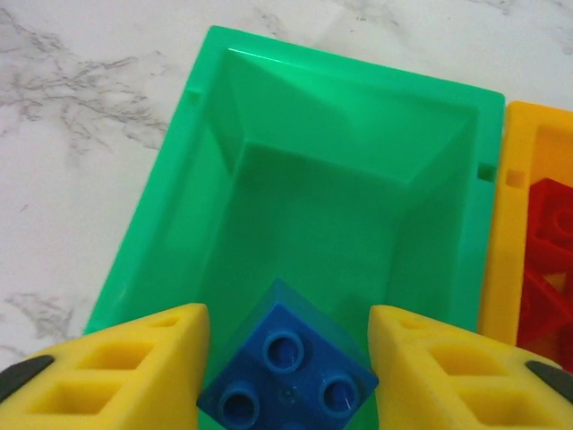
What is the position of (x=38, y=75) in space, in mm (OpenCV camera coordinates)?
(-160, -89, 225)

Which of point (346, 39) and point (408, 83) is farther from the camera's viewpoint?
point (346, 39)

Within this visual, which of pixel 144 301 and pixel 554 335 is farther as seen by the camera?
pixel 554 335

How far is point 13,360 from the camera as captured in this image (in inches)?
7.09

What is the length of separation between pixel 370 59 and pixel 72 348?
228 mm

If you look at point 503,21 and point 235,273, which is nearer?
point 235,273

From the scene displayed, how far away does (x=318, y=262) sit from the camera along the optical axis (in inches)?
7.57

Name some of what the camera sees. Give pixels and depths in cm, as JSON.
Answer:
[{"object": "blue brick", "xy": [286, 377], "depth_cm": 8.2}]

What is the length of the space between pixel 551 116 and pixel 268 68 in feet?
0.358

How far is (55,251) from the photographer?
195 millimetres

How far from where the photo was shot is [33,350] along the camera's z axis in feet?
0.595

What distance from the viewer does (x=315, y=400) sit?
3.22 inches

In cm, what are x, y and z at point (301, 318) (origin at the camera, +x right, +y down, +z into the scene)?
(0.4, 2.5, 8.4)

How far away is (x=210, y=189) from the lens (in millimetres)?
164

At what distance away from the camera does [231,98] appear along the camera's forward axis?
0.160m

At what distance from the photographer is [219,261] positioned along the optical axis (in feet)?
0.628

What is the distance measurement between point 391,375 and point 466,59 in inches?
8.98

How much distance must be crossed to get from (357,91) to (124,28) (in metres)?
0.184
